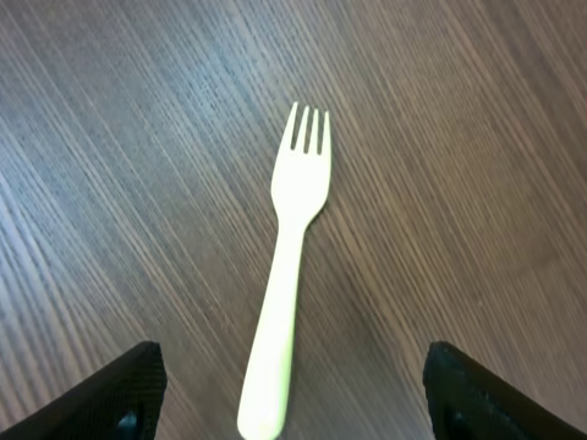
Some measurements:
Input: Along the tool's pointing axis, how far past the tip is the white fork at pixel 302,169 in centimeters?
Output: 10 centimeters.
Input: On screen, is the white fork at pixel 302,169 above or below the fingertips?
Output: Above.
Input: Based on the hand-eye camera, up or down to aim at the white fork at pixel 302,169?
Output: Up.
